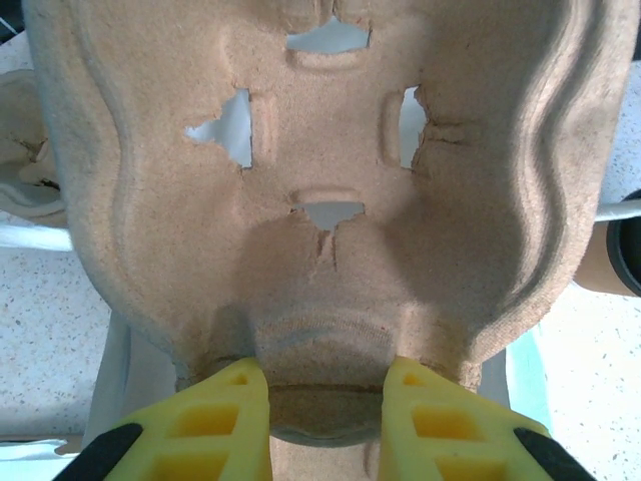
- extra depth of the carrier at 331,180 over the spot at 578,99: 46 millimetres
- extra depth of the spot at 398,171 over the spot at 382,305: 26 millimetres
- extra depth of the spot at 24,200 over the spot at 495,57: 190 millimetres
